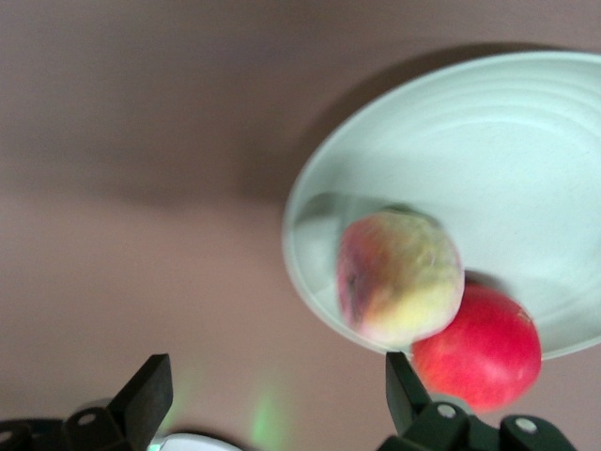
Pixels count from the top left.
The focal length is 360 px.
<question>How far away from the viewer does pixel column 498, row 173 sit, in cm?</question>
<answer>It's about 20.5 cm away.</answer>
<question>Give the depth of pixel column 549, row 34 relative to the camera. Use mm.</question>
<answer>That's 165 mm.</answer>
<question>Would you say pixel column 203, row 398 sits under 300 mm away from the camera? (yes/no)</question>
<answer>No</answer>
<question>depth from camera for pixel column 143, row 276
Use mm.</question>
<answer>Around 326 mm.</answer>
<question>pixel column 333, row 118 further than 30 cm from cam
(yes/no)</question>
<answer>No</answer>
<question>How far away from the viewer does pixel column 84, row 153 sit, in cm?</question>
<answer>It's roughly 25.3 cm from the lens.</answer>
